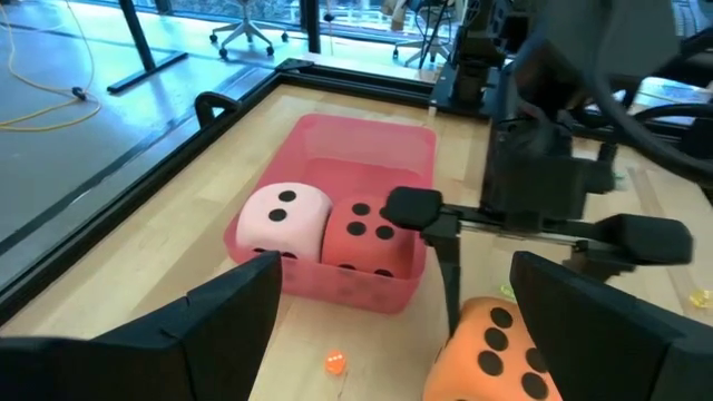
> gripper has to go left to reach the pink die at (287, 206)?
Yes
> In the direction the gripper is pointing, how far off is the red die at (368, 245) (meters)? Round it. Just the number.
0.18
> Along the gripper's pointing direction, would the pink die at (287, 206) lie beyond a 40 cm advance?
No
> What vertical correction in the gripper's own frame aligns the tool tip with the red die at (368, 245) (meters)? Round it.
down: 0.08
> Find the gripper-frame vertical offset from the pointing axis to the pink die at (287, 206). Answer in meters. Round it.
down: 0.06
